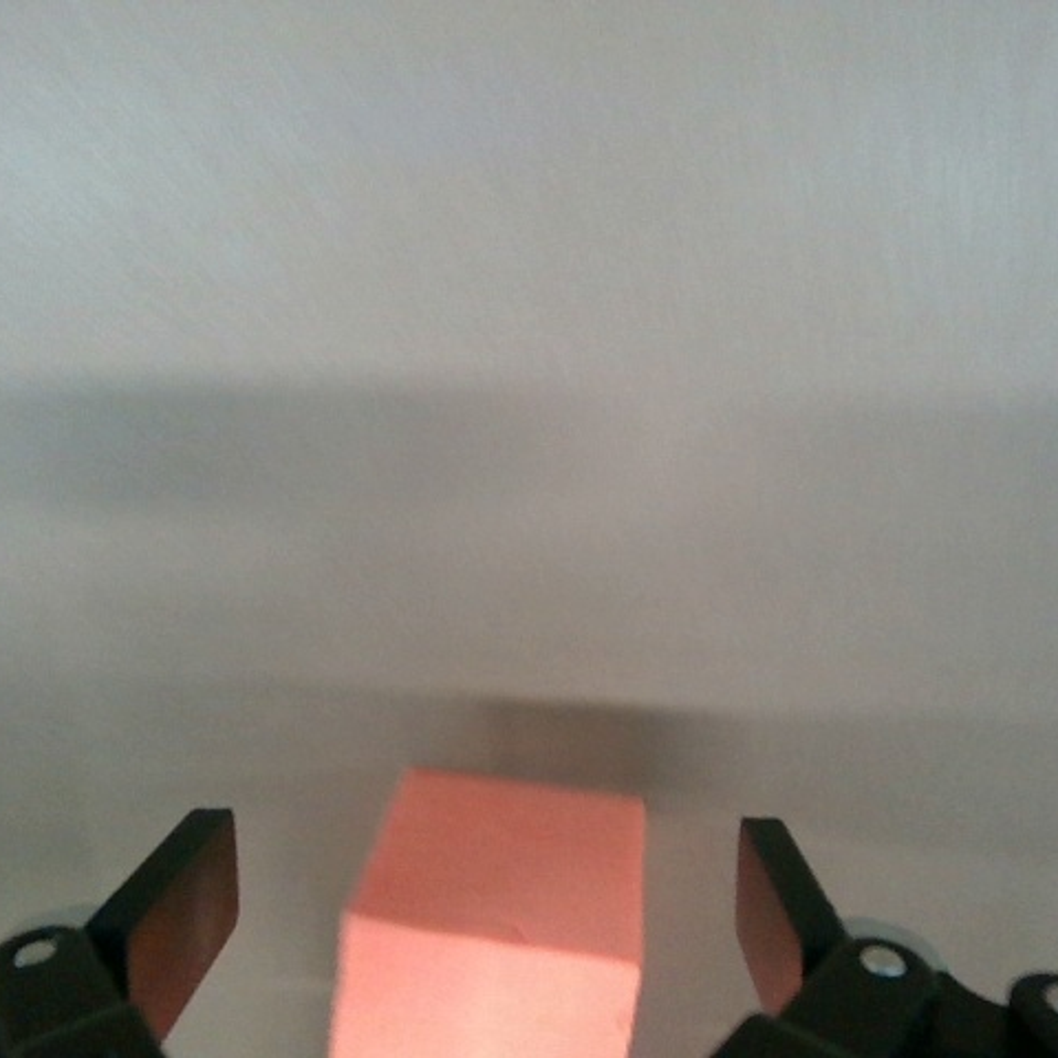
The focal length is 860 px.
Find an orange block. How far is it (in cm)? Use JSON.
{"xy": [492, 924], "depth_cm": 17.4}
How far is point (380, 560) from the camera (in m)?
0.209
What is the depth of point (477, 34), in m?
0.175
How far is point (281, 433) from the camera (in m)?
0.203
